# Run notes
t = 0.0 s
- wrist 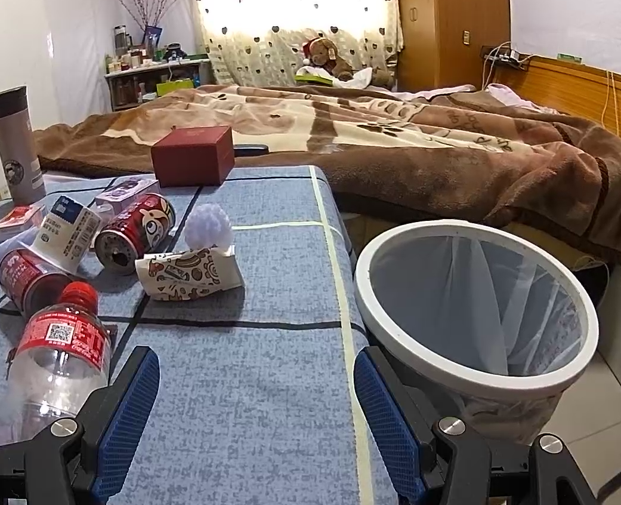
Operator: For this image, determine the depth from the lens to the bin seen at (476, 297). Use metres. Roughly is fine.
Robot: 0.4 meters
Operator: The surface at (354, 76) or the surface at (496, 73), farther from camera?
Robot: the surface at (354, 76)
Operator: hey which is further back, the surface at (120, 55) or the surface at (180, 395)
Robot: the surface at (120, 55)
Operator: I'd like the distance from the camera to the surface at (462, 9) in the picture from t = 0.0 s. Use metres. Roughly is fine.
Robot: 1.7 meters
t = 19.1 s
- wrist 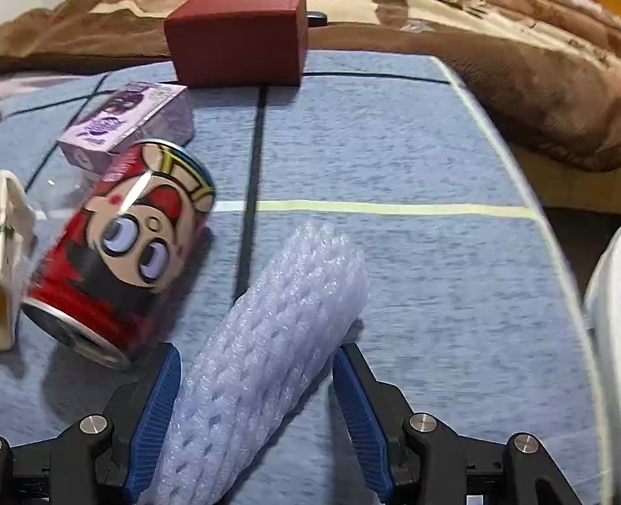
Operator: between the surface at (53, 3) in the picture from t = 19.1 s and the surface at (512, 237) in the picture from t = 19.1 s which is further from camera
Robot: the surface at (53, 3) in the picture from t = 19.1 s
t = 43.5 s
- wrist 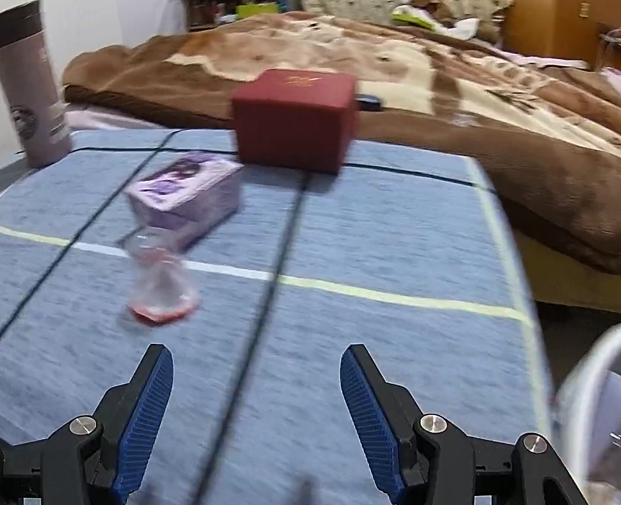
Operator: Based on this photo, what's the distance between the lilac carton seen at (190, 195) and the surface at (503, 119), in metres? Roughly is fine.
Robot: 0.7 meters
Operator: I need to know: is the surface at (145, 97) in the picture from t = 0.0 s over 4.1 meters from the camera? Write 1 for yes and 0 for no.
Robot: 0
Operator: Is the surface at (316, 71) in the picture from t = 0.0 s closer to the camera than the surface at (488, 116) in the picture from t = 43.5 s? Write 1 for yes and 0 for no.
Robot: 0
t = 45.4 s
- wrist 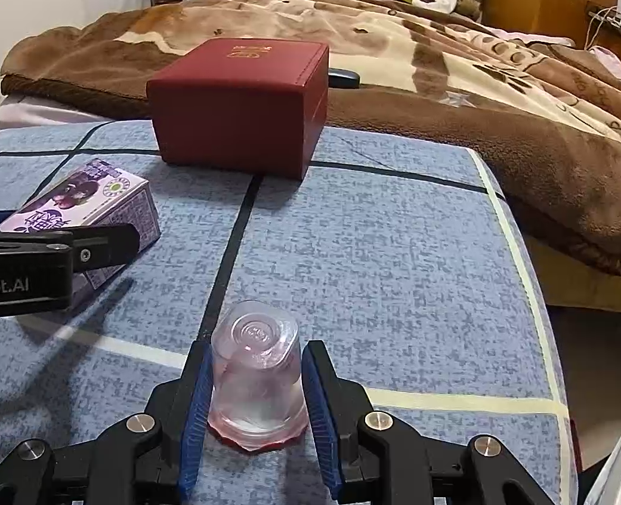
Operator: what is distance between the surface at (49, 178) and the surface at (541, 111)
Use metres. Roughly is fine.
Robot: 0.7 meters
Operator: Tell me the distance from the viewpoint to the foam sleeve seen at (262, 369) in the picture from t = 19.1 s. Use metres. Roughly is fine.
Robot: 0.1 meters
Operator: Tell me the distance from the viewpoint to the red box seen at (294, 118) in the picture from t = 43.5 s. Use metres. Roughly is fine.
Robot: 0.3 meters
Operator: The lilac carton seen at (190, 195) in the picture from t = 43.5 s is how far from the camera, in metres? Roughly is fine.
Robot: 0.2 meters
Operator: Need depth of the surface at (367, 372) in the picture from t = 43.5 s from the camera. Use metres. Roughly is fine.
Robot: 0.1 meters
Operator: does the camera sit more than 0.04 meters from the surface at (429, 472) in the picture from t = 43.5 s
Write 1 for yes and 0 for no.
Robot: 1
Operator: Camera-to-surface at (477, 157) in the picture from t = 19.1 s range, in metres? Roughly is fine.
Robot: 0.2 meters
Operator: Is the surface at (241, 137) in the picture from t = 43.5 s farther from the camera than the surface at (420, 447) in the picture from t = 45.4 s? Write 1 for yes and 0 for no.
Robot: 1
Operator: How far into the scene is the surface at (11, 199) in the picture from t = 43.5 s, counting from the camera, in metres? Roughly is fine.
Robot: 0.3 meters
